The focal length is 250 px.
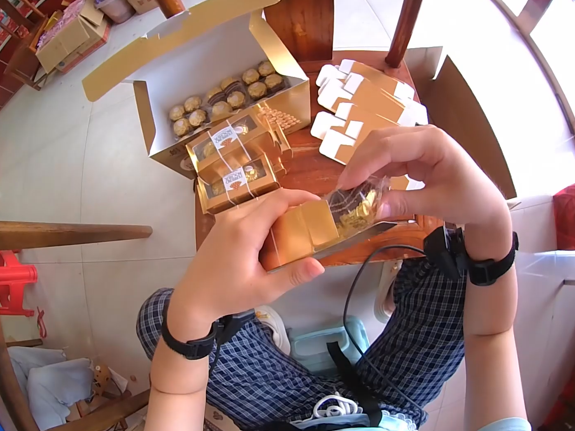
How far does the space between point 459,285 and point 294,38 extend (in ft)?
1.553

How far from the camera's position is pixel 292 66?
0.934 ft

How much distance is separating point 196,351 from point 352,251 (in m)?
0.273

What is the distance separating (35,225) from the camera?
14.54 inches

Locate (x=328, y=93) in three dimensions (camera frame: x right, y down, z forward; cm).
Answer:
(7.6, -21.2, 40.4)

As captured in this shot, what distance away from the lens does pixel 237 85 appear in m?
0.406

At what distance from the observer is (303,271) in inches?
6.69

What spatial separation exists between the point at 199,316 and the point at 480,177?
238mm

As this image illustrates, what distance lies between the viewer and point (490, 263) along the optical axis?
176 mm

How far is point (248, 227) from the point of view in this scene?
6.95 inches

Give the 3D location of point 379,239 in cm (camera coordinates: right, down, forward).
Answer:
(14.9, 3.9, 38.9)

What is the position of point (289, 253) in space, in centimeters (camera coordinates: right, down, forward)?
(0.2, 2.9, 19.2)

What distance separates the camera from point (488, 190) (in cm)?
14.1

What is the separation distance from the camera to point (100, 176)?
92.2cm

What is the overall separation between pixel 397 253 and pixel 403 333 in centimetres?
13.7

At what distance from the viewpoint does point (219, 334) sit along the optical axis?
0.835 feet

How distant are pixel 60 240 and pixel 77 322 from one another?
75.5 centimetres
